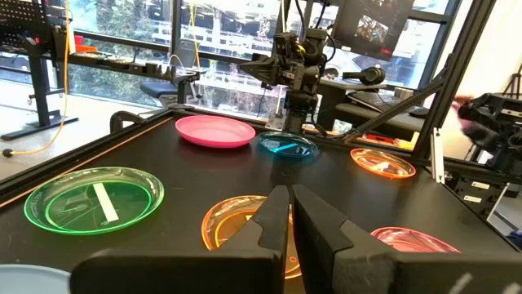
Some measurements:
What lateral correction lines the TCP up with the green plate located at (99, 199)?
left by 9.3 in
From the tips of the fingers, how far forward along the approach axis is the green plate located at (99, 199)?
around 8.6 in
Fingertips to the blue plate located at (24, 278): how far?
around 10.4 in
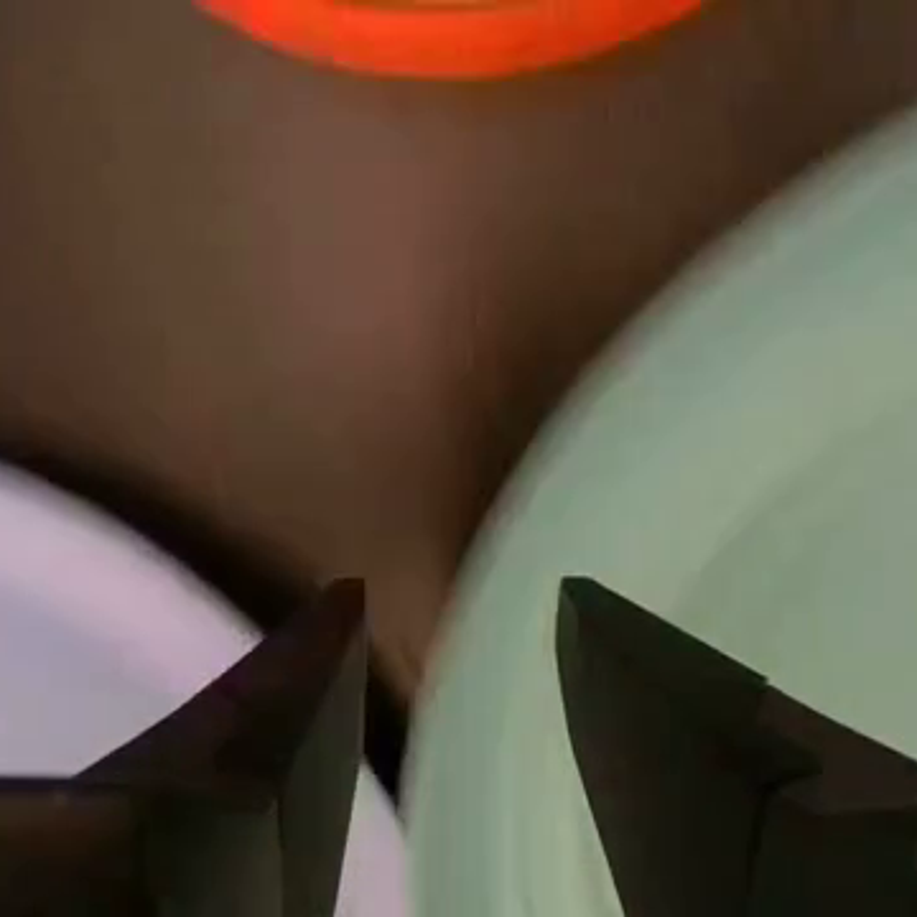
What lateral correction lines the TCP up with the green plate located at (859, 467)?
right by 3.0 in
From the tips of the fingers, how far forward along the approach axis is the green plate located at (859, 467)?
around 1.8 in
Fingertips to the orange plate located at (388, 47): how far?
around 3.9 in
